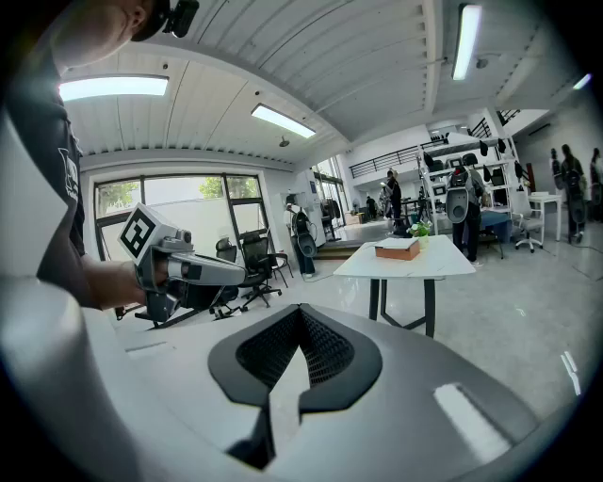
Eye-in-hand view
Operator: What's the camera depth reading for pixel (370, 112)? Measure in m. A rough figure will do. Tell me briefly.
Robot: 2.1 m.
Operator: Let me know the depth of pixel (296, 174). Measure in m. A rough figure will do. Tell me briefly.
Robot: Depth: 4.4 m.
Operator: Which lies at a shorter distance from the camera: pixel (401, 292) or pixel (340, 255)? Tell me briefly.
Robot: pixel (401, 292)
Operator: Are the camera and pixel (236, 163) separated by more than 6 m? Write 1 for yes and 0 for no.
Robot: 0
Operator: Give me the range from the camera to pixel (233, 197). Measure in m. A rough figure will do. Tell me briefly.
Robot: I'd estimate 3.1 m.
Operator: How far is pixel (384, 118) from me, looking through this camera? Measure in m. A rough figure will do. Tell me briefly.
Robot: Around 2.3 m.
